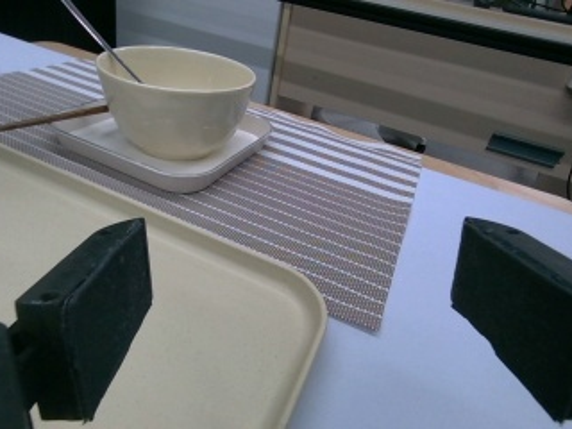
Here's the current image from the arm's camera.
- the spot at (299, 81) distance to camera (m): 1.45
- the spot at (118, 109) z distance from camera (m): 0.27
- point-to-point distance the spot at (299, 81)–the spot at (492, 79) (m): 0.64
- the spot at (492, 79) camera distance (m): 1.21
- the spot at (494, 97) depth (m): 1.23
